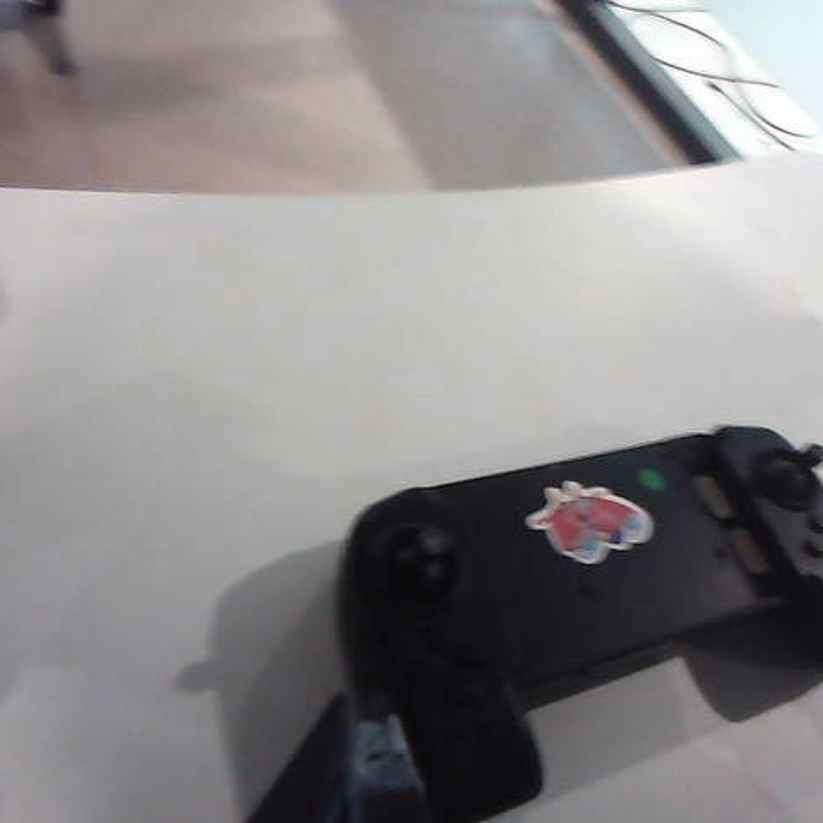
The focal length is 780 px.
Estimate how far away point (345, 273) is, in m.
0.389
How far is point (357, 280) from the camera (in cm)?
38.8
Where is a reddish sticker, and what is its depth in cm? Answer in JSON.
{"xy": [594, 522], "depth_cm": 30.3}
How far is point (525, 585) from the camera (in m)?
0.274
